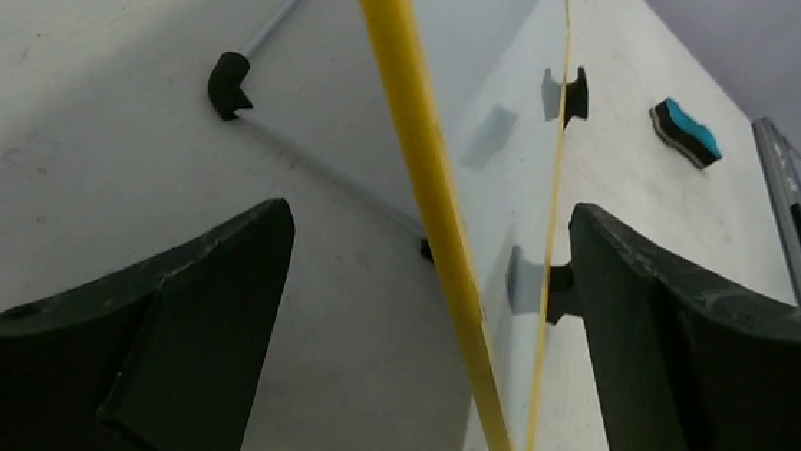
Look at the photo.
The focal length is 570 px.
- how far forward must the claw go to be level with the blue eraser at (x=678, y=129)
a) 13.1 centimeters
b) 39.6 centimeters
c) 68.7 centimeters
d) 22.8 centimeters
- d)
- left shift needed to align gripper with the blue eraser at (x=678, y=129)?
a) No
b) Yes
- a)
